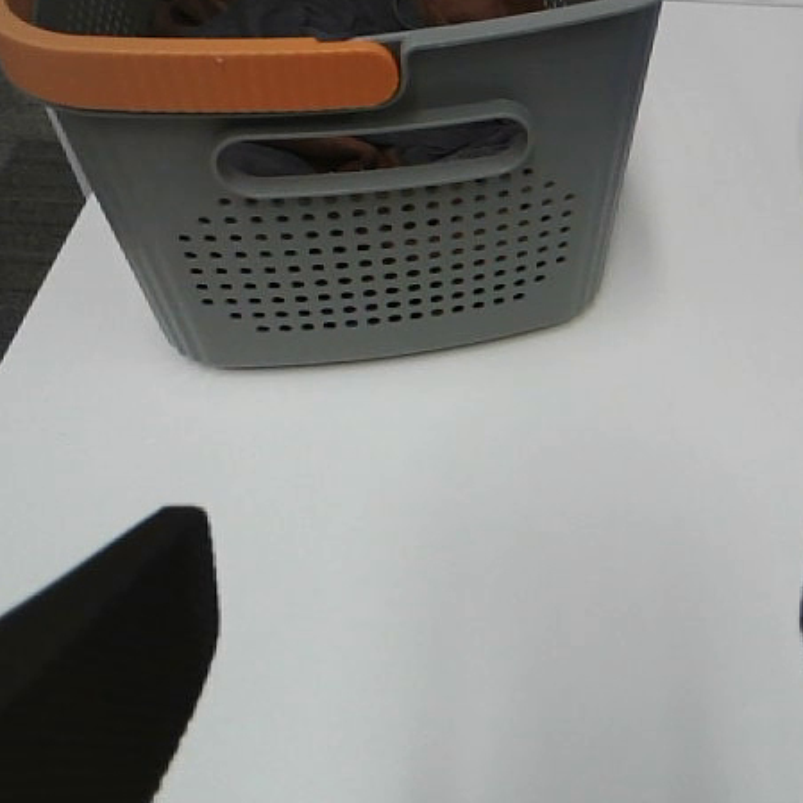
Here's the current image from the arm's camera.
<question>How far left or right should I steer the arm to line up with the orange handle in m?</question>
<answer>left 0.138</answer>
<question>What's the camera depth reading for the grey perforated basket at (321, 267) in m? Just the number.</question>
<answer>0.388</answer>
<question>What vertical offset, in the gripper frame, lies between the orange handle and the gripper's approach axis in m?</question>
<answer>up 0.050</answer>
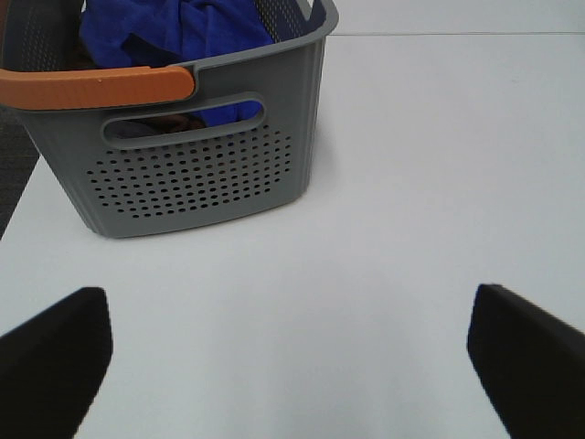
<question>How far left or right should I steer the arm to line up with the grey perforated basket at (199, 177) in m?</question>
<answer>left 0.075</answer>
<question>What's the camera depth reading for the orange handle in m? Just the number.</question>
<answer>0.295</answer>
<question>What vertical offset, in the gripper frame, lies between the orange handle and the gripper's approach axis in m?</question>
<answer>up 0.037</answer>
